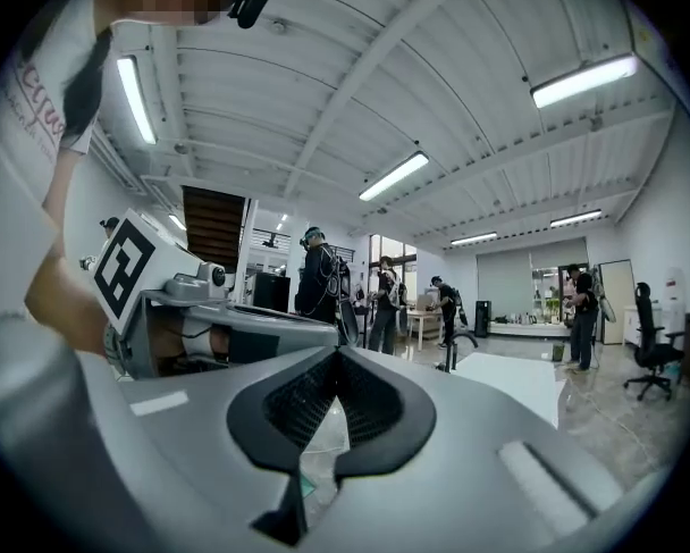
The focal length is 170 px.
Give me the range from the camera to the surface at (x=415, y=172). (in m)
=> 2.07 m
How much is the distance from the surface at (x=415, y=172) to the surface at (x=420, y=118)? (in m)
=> 0.87 m
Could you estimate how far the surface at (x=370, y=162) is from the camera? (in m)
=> 2.01 m
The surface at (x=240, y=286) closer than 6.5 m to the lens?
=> Yes
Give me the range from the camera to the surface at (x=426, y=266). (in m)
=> 5.05 m
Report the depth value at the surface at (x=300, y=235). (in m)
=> 2.94 m
